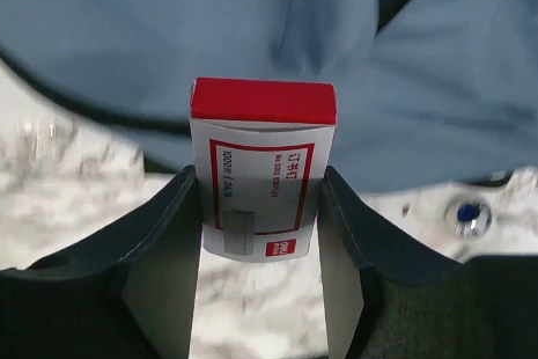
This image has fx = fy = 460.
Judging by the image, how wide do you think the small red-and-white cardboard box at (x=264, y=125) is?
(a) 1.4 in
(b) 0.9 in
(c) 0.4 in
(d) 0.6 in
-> a
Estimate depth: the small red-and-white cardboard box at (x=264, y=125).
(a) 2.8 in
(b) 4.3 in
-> b
